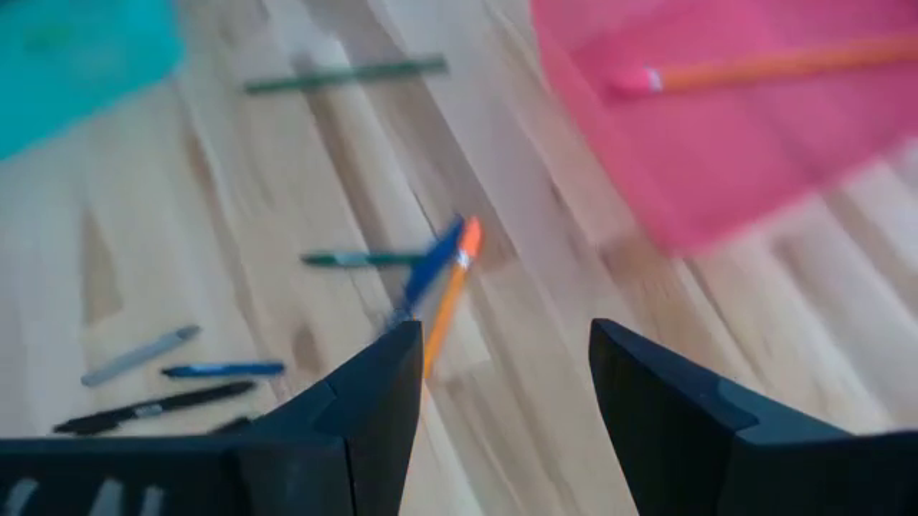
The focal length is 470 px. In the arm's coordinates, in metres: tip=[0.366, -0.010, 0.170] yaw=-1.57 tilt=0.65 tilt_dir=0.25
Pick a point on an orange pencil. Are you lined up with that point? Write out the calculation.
Orange pencil: pixel (469, 244)
Where the gripper would land if it went straight down: (540, 367)
Offset right in the picture ≈ -0.043 m
Offset up in the picture ≈ 0.079 m
Picture right, in the arm's axes = (cos(yaw), sin(yaw)) = (cos(-1.57), sin(-1.57)) = (0.001, -1.000)
Picture up, in the arm's axes = (-sin(yaw), cos(yaw)) = (1.000, 0.001)
Move = offset right × picture right + offset up × picture up = -0.043 × (0.001, -1.000) + 0.079 × (1.000, 0.001) = (0.079, 0.043) m
New position = tip + move = (0.366, -0.010) + (0.079, 0.043) = (0.445, 0.033) m
Distance to move = √(0.079² + 0.043²) = 0.090 m
Lined up (within 0.02 m)? 0.090 ≥ 0.02, so no
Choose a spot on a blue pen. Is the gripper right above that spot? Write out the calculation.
Blue pen: pixel (438, 257)
Where the gripper would land if it went straight down: (540, 367)
Offset right in the picture ≈ -0.064 m
Offset up in the picture ≈ 0.071 m
Picture right, in the arm's axes = (cos(yaw), sin(yaw)) = (cos(-1.57), sin(-1.57)) = (0.001, -1.000)
Picture up, in the arm's axes = (-sin(yaw), cos(yaw)) = (1.000, 0.001)
Move = offset right × picture right + offset up × picture up = -0.064 × (0.001, -1.000) + 0.071 × (1.000, 0.001) = (0.071, 0.064) m
New position = tip + move = (0.366, -0.010) + (0.071, 0.064) = (0.437, 0.054) m
Distance to move = √(0.071² + 0.064²) = 0.096 m
Lined up (within 0.02 m)? 0.096 ≥ 0.02, so no
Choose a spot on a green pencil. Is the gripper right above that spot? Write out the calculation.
Green pencil: pixel (326, 78)
Where the gripper would land if it went straight down: (540, 367)
Offset right in the picture ≈ -0.155 m
Offset up in the picture ≈ 0.217 m
Picture right, in the arm's axes = (cos(yaw), sin(yaw)) = (cos(-1.57), sin(-1.57)) = (0.001, -1.000)
Picture up, in the arm's axes = (-sin(yaw), cos(yaw)) = (1.000, 0.001)
Move = offset right × picture right + offset up × picture up = -0.155 × (0.001, -1.000) + 0.217 × (1.000, 0.001) = (0.217, 0.155) m
New position = tip + move = (0.366, -0.010) + (0.217, 0.155) = (0.583, 0.145) m
Distance to move = √(0.217² + 0.155²) = 0.267 m
Lined up (within 0.02 m)? 0.267 ≥ 0.02, so no
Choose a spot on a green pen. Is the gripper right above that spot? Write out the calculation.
Green pen: pixel (342, 260)
Where the gripper would land if it went straight down: (540, 367)
Offset right in the picture ≈ -0.131 m
Offset up in the picture ≈ 0.071 m
Picture right, in the arm's axes = (cos(yaw), sin(yaw)) = (cos(-1.57), sin(-1.57)) = (0.001, -1.000)
Picture up, in the arm's axes = (-sin(yaw), cos(yaw)) = (1.000, 0.001)
Move = offset right × picture right + offset up × picture up = -0.131 × (0.001, -1.000) + 0.071 × (1.000, 0.001) = (0.071, 0.131) m
New position = tip + move = (0.366, -0.010) + (0.071, 0.131) = (0.437, 0.121) m
Distance to move = √(0.071² + 0.131²) = 0.149 m
Lined up (within 0.02 m)? 0.149 ≥ 0.02, so no
